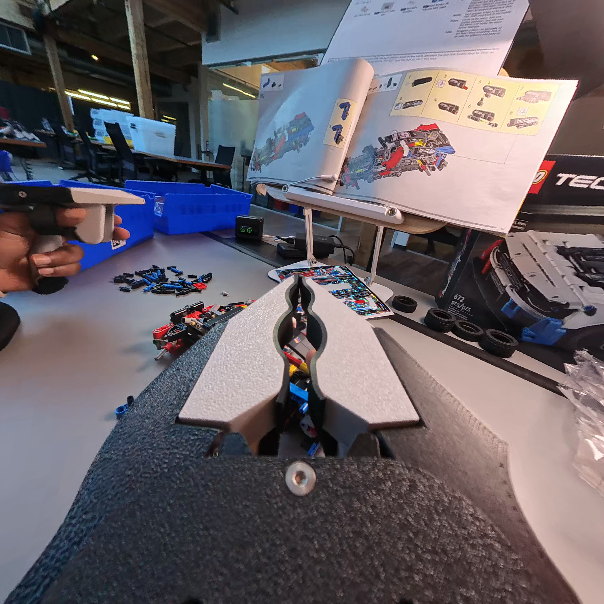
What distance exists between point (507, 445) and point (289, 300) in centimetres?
26.2

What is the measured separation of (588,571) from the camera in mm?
163

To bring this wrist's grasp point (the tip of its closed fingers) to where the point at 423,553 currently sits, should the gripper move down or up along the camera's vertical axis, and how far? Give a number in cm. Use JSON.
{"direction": "down", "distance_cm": 5.5}

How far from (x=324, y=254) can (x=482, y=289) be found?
35.6cm

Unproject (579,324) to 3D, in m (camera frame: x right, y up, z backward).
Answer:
(0.361, -0.029, -0.330)

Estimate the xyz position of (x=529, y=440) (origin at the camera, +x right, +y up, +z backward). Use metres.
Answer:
(0.221, -0.135, -0.246)

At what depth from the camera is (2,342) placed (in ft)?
0.841

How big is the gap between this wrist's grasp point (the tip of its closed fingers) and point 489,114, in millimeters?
371

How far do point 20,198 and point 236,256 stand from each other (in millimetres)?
365

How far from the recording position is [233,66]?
4751 mm

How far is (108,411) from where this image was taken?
0.214 meters

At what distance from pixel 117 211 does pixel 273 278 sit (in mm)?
313

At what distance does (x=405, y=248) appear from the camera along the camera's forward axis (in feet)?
12.619

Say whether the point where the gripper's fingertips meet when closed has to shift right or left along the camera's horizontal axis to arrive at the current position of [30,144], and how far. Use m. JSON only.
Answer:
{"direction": "left", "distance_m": 2.106}

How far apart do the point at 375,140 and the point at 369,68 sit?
0.110 metres

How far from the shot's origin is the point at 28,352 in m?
0.258

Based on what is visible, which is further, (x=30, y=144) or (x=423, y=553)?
(x=30, y=144)

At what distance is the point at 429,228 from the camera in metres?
0.353

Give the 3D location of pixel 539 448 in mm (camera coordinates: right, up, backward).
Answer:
(224, -138, -239)

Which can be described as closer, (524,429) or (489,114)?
(524,429)

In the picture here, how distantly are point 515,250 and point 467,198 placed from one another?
11.8 centimetres

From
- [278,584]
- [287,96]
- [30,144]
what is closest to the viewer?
[278,584]

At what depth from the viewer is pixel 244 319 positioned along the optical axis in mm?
99

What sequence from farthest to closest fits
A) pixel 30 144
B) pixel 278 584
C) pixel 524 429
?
pixel 30 144 → pixel 524 429 → pixel 278 584

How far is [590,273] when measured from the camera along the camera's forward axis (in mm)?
313

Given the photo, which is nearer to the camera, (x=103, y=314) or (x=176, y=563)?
(x=176, y=563)

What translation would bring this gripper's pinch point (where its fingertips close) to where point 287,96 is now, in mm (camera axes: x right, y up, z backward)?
(-27, 359, -307)
